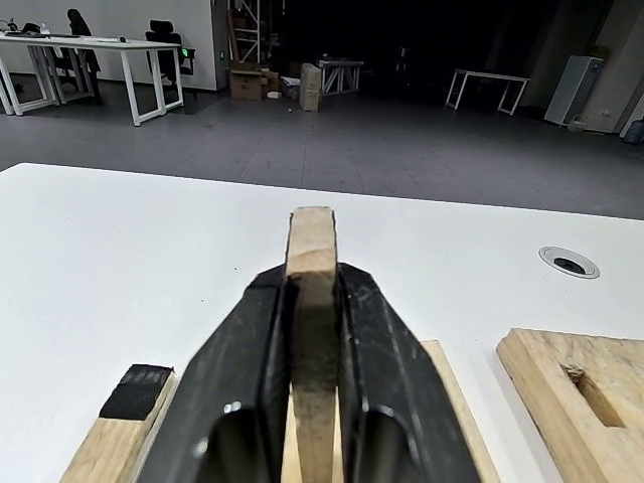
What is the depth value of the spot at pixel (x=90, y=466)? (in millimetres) 132
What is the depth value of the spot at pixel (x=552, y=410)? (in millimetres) 170
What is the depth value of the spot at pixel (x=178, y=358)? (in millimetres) 196
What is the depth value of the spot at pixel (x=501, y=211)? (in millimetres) 427
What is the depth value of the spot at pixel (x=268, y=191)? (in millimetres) 406
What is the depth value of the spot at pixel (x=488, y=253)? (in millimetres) 335
